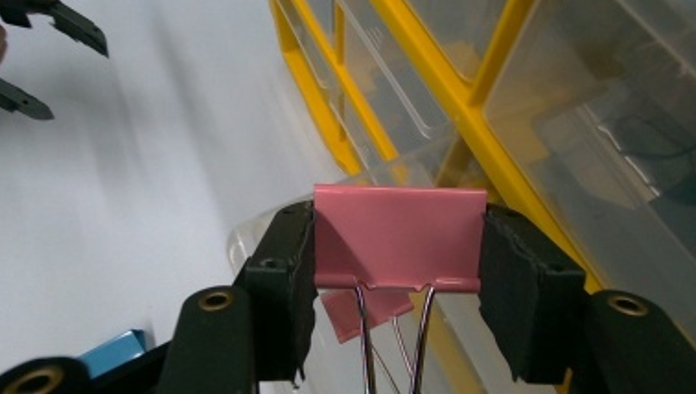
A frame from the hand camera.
Pixel (433, 253) has a depth from the camera of 9.6 cm.
As for pixel (295, 76) and pixel (365, 111), the farther away is pixel (295, 76).
From the lens, pixel (579, 277) is about 6.6 cm away.
The estimated depth of pixel (212, 24) from the camera is 46.3 cm.
The z-distance from the camera to pixel (291, 94) is 41.8 cm.
